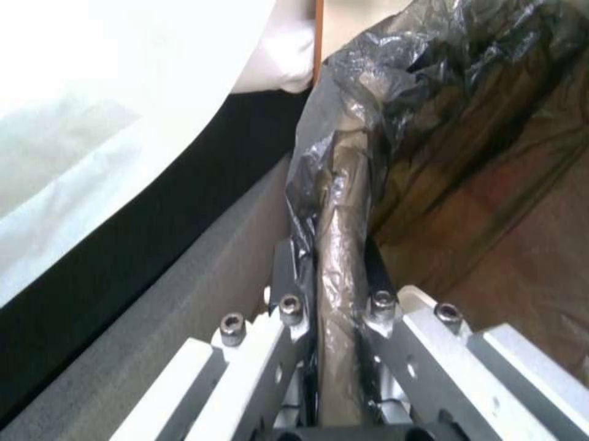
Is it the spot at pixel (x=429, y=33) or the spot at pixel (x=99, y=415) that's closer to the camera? The spot at pixel (x=429, y=33).
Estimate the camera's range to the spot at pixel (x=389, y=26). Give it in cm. Approximately 14.3 cm.
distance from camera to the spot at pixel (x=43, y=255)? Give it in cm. Approximately 16.9 cm.
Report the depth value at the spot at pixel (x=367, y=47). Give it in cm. Approximately 14.2 cm.
